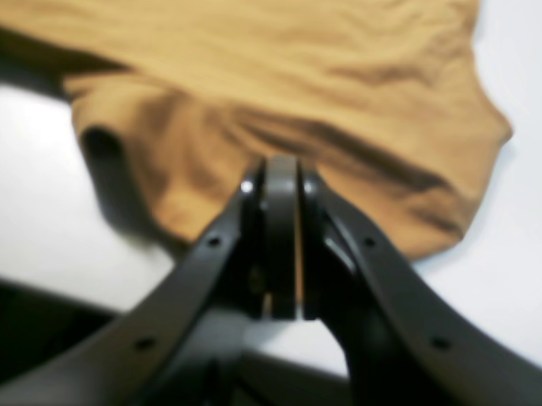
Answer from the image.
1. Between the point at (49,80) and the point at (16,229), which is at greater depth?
Out of the point at (49,80) and the point at (16,229), the one further from the camera is the point at (49,80).
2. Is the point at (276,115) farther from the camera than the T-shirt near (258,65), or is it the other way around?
For the point at (276,115) versus the T-shirt near (258,65), the deeper object is the T-shirt near (258,65).
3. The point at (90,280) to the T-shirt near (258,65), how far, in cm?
The segment joining the point at (90,280) and the T-shirt near (258,65) has a length of 16.3 cm.
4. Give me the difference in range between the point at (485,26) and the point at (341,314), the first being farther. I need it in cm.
The offset in depth of the point at (485,26) relative to the point at (341,314) is 24.6 cm.
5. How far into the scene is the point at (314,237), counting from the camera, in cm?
From the viewpoint of this photo, the point at (314,237) is 9.1 cm away.
